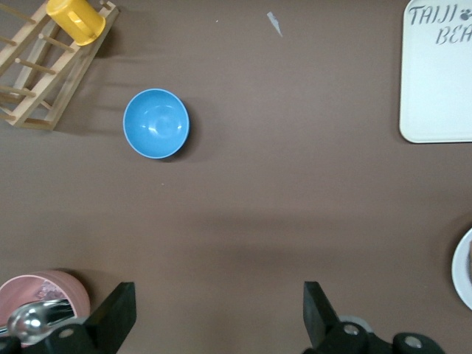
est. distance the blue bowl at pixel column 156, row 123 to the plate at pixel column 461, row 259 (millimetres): 647
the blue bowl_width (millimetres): 129
